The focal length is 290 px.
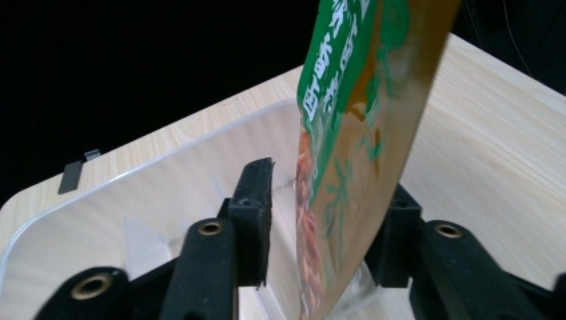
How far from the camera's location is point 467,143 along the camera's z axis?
280 millimetres

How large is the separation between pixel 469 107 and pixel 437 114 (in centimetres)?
3.4

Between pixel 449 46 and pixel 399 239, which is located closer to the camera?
pixel 399 239

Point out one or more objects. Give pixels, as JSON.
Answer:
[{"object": "packet", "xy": [354, 134]}]

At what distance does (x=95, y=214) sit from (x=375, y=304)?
222 millimetres

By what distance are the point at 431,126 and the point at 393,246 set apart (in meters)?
0.262

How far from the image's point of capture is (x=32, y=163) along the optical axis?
0.689 m

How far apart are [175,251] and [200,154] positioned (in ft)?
0.343

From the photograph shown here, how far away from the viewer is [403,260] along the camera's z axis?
79 mm

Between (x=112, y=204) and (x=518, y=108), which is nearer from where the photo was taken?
(x=112, y=204)

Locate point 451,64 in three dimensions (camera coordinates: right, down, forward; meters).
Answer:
(0.204, -0.115, 0.347)

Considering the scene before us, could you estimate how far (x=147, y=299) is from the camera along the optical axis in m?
0.063

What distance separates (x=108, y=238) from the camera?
0.241 metres

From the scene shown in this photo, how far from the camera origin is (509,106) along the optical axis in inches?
11.67

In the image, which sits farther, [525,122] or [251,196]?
[525,122]

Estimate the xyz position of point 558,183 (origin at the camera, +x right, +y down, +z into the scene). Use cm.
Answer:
(23.1, 2.0, 24.1)

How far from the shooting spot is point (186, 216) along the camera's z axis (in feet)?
0.868

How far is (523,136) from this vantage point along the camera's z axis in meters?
0.273
